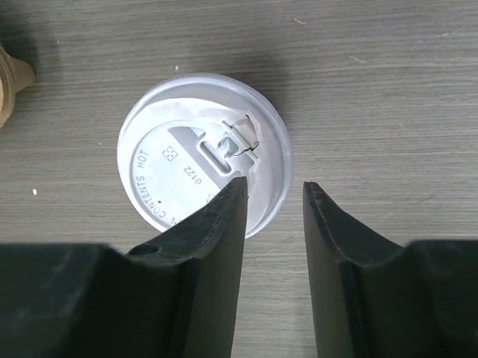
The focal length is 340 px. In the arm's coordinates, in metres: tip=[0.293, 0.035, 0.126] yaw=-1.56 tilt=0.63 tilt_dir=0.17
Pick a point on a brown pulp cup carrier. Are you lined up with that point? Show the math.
Brown pulp cup carrier: pixel (17, 75)
Going straight down, the gripper lands at: (277, 177)
Error right in the image ≈ -0.195 m
Error up in the image ≈ 0.041 m
Image right, in the arm's axes = (cos(yaw), sin(yaw)) = (cos(-1.56), sin(-1.56)) = (0.011, -1.000)
Image up, in the arm's axes = (-sin(yaw), cos(yaw)) = (1.000, 0.011)
Move = error right × image right + error up × image up = -0.195 × (0.011, -1.000) + 0.041 × (1.000, 0.011) = (0.039, 0.195) m
Goal = tip + move = (0.293, 0.035) + (0.039, 0.195) = (0.332, 0.230) m
Length of the move = √(0.039² + 0.195²) = 0.199 m
Lined up (within 0.02 m)? 0.199 ≥ 0.02, so no
